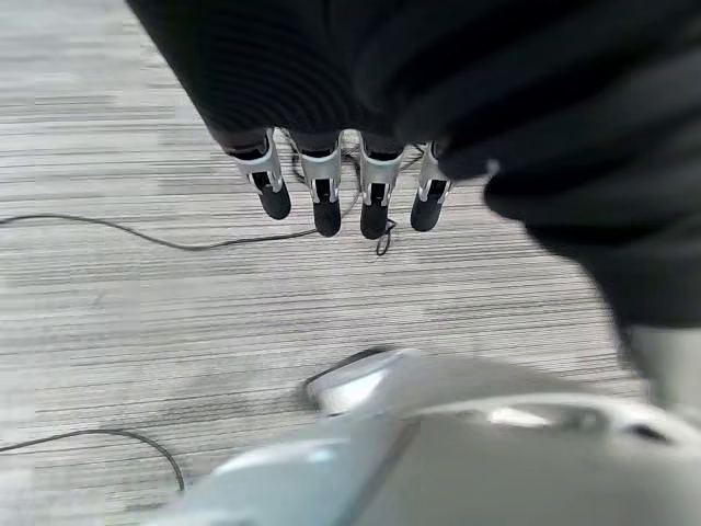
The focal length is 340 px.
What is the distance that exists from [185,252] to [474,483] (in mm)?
641

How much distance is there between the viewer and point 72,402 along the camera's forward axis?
21.54 inches

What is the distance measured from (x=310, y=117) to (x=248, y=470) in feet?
0.74

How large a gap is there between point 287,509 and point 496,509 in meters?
0.10

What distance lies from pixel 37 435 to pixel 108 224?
0.37 metres

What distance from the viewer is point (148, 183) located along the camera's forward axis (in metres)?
0.69

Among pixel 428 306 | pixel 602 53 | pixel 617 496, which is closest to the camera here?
pixel 602 53

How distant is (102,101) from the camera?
29.09 inches

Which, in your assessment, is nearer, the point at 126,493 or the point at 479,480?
the point at 479,480

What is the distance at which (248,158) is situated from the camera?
116 millimetres

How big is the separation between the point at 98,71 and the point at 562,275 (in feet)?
3.67

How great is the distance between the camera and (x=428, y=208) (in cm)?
17.7

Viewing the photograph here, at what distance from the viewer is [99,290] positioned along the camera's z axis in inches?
24.21

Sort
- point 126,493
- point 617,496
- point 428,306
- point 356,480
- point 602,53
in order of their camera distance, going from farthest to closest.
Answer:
point 428,306 > point 126,493 > point 356,480 > point 617,496 > point 602,53

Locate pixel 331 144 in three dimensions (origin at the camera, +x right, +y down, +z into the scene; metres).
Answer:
(-0.010, -0.049, 0.118)

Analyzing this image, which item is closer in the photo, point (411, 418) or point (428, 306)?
point (411, 418)

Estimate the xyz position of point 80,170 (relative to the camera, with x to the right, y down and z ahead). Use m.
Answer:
(-0.562, -0.231, 0.684)

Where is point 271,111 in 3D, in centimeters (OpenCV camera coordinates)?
(-2.0, -3.8, 7.5)

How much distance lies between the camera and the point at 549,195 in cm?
7.1

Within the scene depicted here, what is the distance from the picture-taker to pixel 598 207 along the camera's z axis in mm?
66

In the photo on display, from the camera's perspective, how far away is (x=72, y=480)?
488mm

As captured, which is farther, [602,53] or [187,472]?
[187,472]

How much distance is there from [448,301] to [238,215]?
0.45 metres
